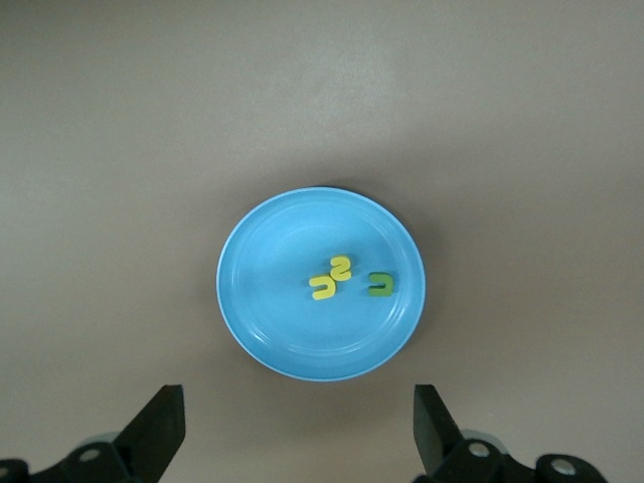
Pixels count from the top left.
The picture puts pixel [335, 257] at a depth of 0.38 m.
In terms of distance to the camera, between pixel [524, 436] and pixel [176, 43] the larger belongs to pixel [524, 436].
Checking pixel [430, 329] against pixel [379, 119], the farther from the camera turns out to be pixel [430, 329].
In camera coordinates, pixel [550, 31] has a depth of 0.32 m.
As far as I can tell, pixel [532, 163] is 0.35 m from the camera.
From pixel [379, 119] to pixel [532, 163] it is 0.15 m.
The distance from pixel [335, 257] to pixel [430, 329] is 0.13 m.
